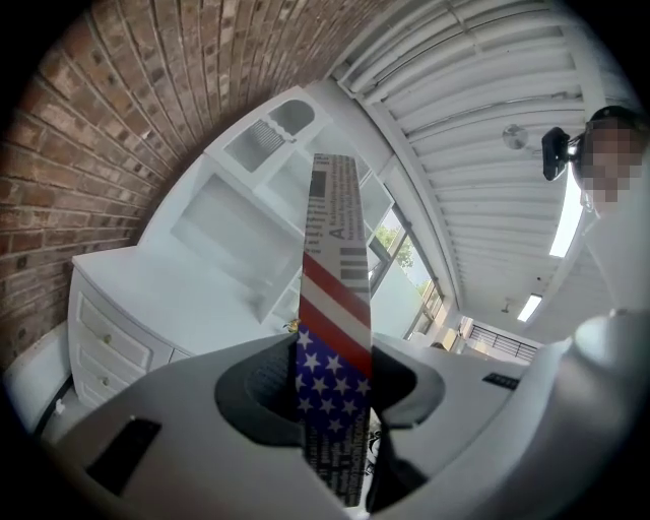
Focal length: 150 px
- camera-nearest of the spot at column 351, row 153 and the book at column 335, row 335: The book at column 335, row 335.
- depth to the spot at column 409, row 358: 0.064 meters.
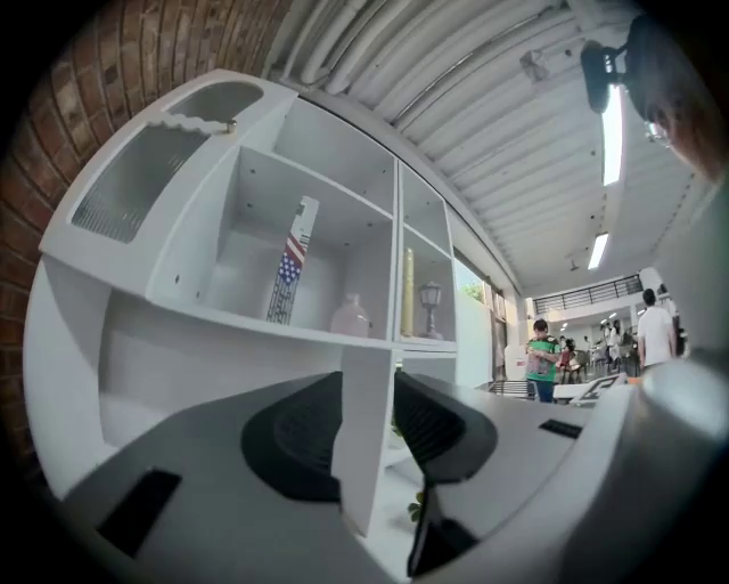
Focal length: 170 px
- camera-nearest of the book at column 291, row 264 and the spot at column 467, row 236: The book at column 291, row 264.
- depth to the spot at column 475, row 297: 2.368 meters.
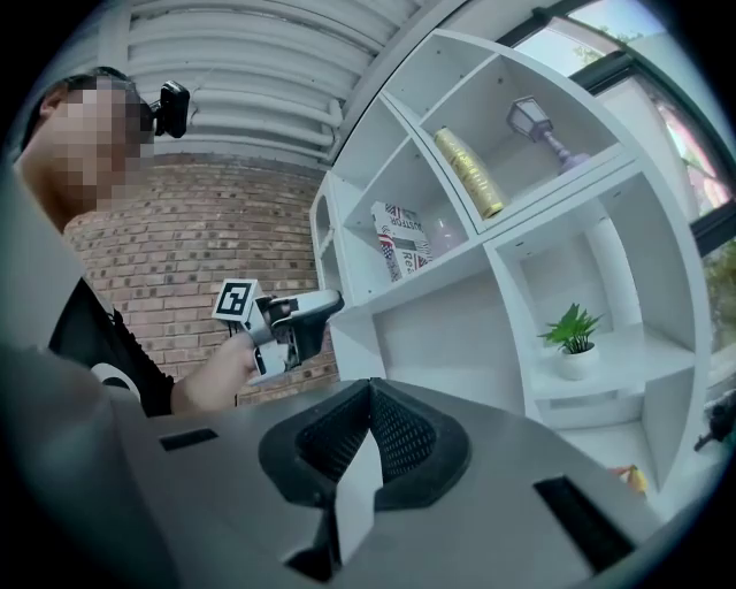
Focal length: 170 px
- camera-nearest of the spot at column 322, row 305 and the book at column 399, row 239: The spot at column 322, row 305.
- depth to the spot at column 306, row 324: 0.267 meters.
